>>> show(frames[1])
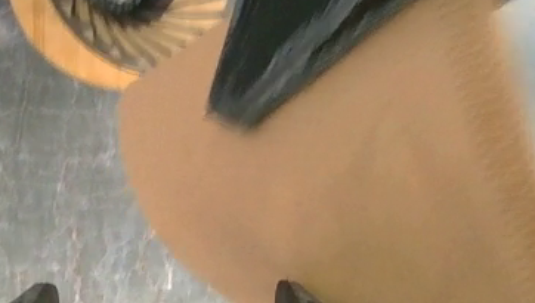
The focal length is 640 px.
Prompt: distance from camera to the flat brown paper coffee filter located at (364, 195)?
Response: 11.8 cm

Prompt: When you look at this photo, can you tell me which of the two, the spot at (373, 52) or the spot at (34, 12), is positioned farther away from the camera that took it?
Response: The spot at (34, 12)

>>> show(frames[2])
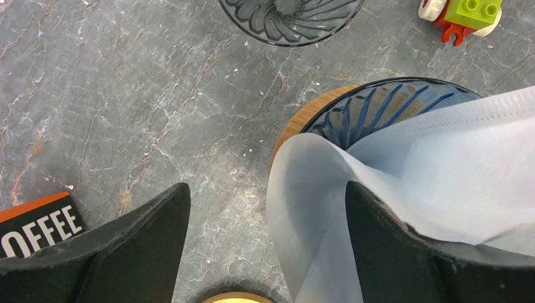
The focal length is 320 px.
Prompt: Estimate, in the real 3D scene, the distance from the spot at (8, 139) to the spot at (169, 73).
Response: 17.5 cm

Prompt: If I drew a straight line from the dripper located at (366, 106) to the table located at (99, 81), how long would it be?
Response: 28.0 cm

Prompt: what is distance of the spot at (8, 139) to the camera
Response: 31.6 cm

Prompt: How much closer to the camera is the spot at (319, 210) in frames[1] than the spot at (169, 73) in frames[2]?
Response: 17.8 cm

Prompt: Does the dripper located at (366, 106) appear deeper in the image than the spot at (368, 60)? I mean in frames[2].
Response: No

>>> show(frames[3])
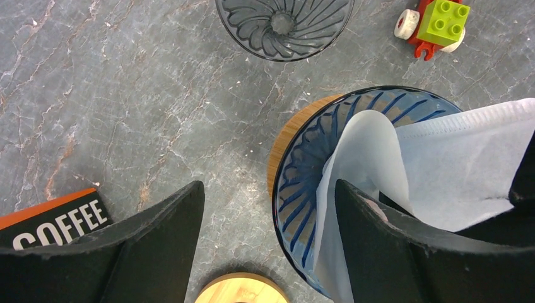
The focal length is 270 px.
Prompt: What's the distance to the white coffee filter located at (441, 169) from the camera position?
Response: 12.1 cm

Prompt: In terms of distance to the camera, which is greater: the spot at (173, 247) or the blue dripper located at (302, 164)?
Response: The blue dripper located at (302, 164)

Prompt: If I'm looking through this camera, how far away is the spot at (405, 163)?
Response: 13.4 cm

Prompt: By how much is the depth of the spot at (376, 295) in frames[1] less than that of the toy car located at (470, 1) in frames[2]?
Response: 12.7 cm

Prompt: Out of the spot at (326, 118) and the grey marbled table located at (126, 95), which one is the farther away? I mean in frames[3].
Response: The grey marbled table located at (126, 95)

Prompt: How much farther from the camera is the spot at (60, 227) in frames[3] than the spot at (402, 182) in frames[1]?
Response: 13.4 cm

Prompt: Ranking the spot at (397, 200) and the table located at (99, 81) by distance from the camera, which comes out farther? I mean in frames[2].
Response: The table located at (99, 81)

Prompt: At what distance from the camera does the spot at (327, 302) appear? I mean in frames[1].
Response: 12.8 cm

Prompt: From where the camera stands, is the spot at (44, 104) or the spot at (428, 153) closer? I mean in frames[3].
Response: The spot at (428, 153)

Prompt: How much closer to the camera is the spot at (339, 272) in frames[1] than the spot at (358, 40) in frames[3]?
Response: 17.0 cm

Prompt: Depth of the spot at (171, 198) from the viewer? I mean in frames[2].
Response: 12.3 cm

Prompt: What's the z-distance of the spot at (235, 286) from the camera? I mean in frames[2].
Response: 32.9 cm

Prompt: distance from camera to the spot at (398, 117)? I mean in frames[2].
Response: 12.0 cm

